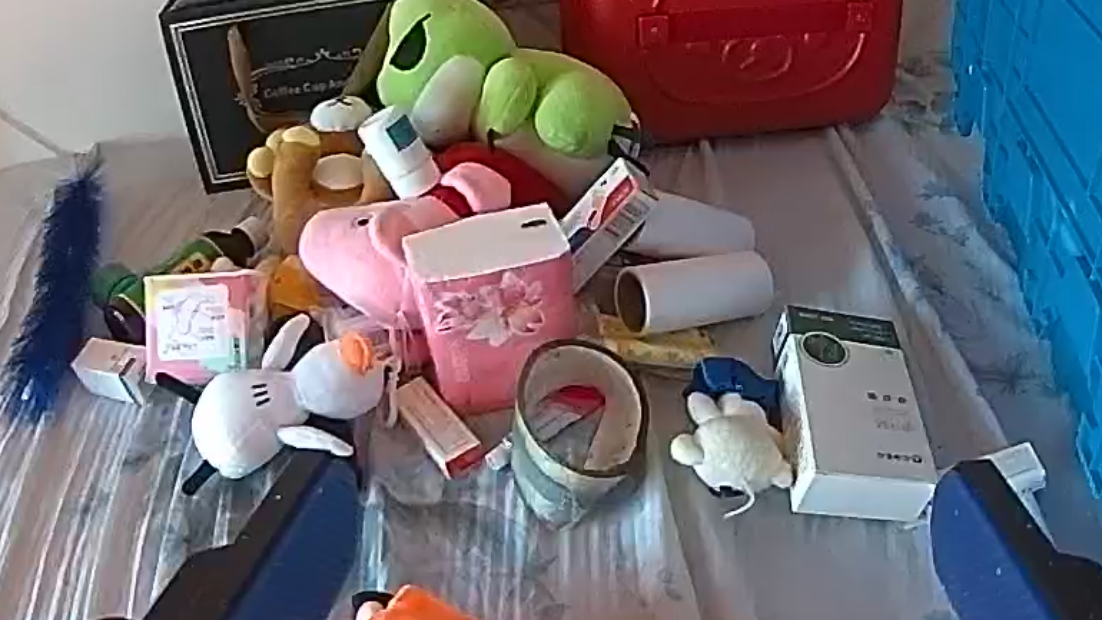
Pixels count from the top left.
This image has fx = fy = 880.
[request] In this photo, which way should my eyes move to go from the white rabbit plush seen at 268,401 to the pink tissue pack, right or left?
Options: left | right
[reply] right
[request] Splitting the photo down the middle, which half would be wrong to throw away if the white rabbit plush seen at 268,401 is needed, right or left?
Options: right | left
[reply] left
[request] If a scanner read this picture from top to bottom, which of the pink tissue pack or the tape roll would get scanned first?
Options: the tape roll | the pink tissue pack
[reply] the pink tissue pack
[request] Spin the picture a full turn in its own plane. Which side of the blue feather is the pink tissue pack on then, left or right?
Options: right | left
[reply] right
